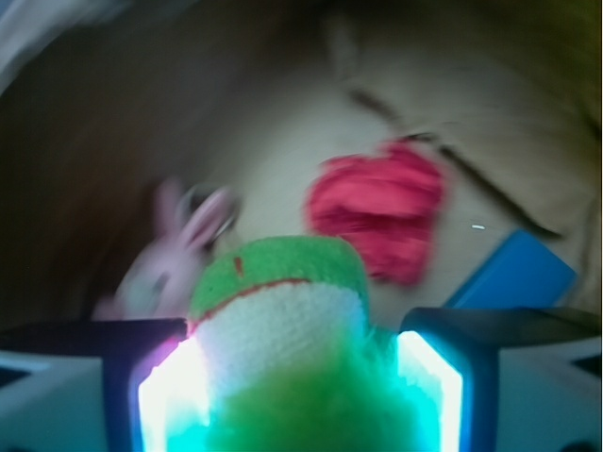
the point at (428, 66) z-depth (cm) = 16
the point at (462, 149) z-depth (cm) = 15
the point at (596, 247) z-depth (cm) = 13
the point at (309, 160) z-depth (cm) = 17
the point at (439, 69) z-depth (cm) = 16
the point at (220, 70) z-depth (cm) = 16
